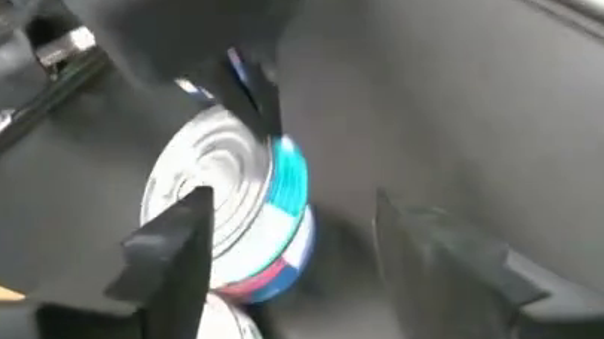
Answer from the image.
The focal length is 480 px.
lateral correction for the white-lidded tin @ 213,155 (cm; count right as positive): -3.2
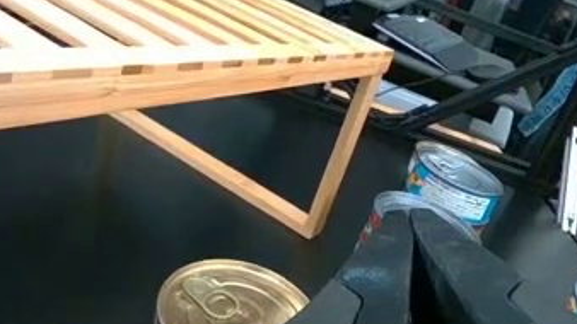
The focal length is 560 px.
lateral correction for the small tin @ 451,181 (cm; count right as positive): +8.2
